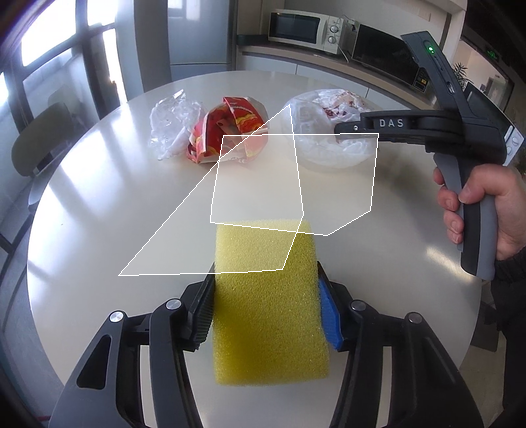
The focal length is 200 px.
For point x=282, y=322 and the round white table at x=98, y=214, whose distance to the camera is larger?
the round white table at x=98, y=214
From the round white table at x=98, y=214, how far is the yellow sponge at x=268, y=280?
~0.191 m
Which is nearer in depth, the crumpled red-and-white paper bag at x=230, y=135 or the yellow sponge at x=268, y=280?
the yellow sponge
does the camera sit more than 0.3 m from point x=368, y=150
no
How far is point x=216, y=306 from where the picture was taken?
~0.086 m
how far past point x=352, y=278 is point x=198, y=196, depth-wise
~0.038 m
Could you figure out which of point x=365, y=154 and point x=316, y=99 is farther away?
point x=316, y=99
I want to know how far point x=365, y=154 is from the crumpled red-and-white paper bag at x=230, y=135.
~0.130 m
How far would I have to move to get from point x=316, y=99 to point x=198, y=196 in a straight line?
~0.181 m
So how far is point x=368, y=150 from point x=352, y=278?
~0.122 m
